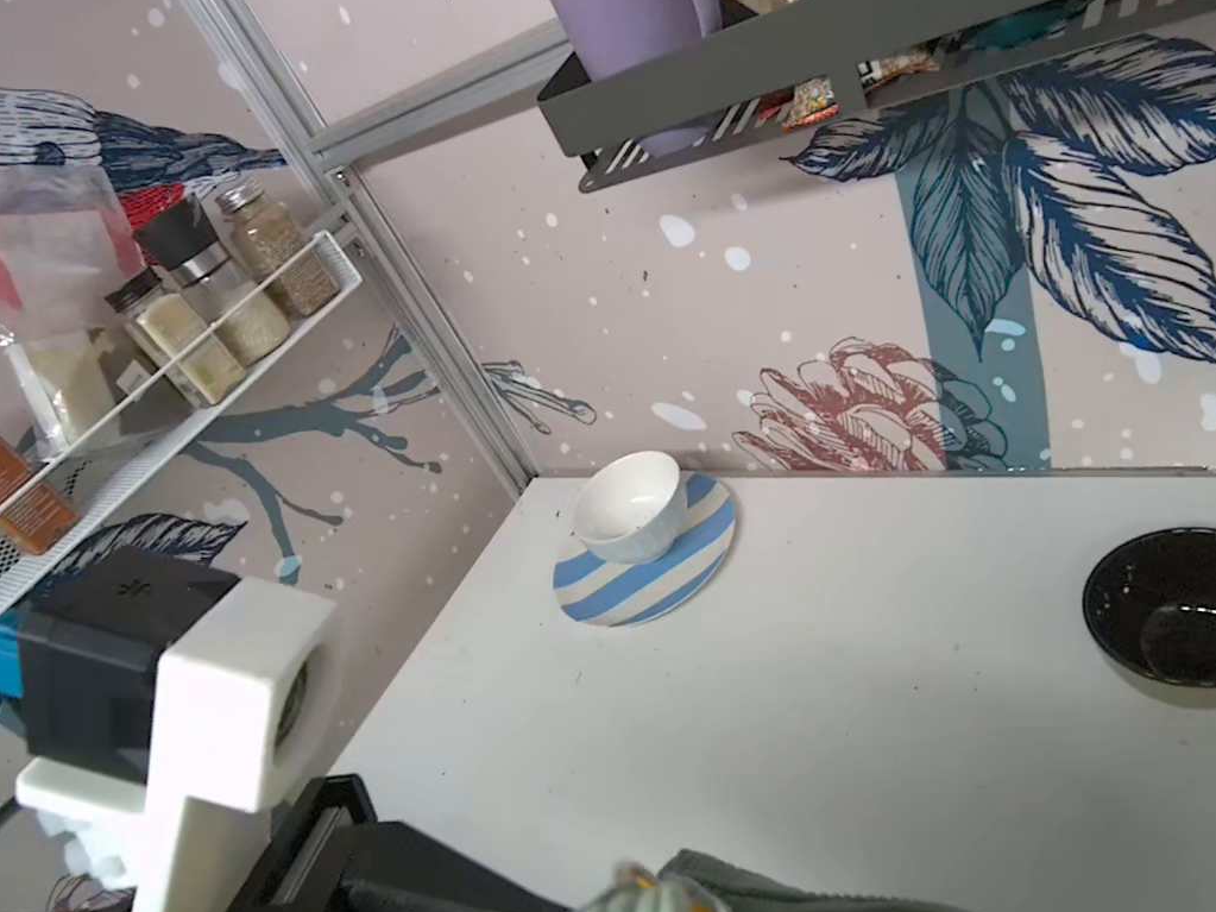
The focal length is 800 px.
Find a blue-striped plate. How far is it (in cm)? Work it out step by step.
Position in the image: (613, 592)
Endpoints: (561, 605), (736, 512)
Size in the image = √((736 - 561)² + (605 - 512)²) = 198 px
True size ≈ 19.4 cm
Depth = focal length × true size / size in the image = 800 × 19.4 / 198 = 78.4 cm
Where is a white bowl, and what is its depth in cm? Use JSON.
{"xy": [629, 514], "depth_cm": 81.6}
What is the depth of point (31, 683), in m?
0.135
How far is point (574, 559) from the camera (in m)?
0.852
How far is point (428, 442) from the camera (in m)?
0.971
